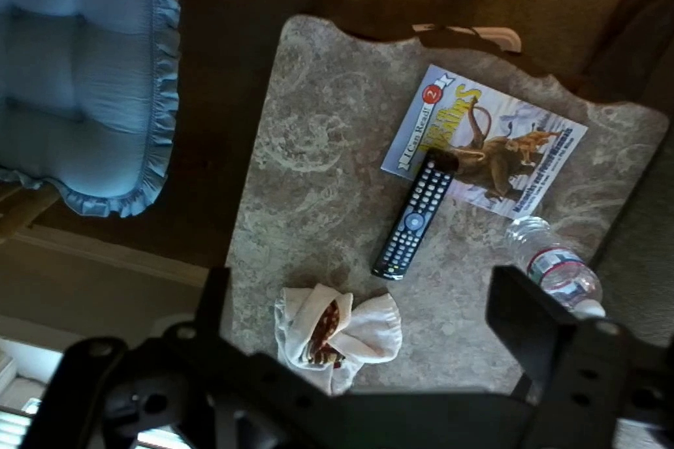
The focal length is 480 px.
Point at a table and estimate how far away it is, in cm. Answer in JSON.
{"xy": [302, 198], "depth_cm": 72.0}
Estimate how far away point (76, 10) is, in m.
0.793
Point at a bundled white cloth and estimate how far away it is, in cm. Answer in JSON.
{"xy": [375, 329], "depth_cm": 76.9}
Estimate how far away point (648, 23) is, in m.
0.915
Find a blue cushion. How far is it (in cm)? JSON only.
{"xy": [61, 88], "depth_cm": 82.8}
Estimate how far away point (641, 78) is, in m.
0.876
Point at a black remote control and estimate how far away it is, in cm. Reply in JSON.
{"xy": [414, 218], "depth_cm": 67.9}
